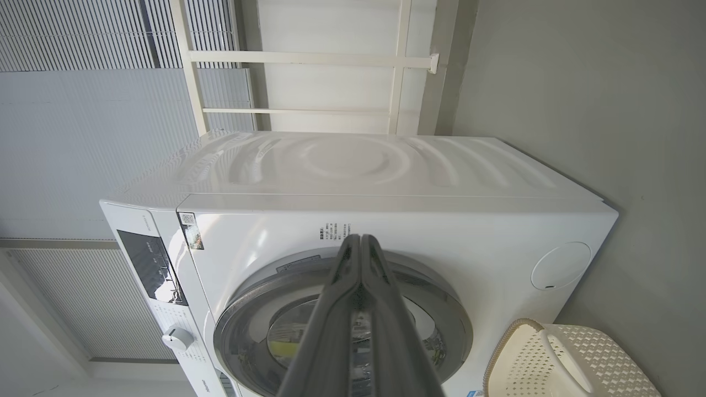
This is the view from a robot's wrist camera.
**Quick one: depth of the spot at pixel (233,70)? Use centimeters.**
99.5 cm

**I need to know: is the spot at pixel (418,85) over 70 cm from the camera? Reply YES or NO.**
YES

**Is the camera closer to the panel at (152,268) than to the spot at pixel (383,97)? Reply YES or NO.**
YES

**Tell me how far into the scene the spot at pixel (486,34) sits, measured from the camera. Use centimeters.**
77.4 cm

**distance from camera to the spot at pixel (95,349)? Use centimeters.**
172.7 cm

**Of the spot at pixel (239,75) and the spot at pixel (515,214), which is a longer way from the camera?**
The spot at pixel (239,75)

